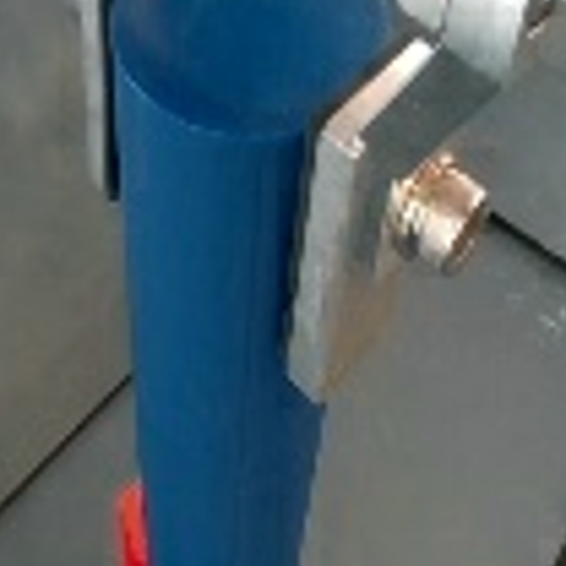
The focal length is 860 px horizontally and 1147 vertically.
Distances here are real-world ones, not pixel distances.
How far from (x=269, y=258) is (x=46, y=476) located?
38.3 centimetres

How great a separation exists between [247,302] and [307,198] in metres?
0.021

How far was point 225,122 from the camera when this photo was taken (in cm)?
12.3

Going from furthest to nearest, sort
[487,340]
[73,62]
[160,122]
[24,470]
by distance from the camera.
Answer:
[487,340] > [73,62] > [24,470] > [160,122]

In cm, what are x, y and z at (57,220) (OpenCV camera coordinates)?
(-13.4, -2.8, 50.2)

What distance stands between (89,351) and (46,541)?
94mm

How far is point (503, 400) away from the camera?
55.4 centimetres

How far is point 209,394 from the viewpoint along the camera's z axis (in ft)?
0.513

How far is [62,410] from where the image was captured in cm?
49.4

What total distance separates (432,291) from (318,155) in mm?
495

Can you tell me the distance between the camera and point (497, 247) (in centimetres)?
63.6

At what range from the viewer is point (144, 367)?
164 millimetres

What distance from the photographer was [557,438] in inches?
21.22

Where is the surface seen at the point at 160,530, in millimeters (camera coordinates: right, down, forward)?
(-28, 43, 194)

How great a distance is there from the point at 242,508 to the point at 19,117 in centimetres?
36.3

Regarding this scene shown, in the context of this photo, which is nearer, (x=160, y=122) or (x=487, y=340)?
(x=160, y=122)

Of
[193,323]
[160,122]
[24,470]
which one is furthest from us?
[24,470]

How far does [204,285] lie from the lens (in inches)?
5.51

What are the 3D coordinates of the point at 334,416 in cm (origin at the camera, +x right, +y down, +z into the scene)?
(3.1, 6.2, 53.3)

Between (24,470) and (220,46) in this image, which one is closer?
(220,46)

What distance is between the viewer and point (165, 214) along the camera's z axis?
13.4 centimetres

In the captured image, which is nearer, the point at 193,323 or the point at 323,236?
the point at 323,236

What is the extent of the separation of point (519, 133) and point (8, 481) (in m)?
0.402
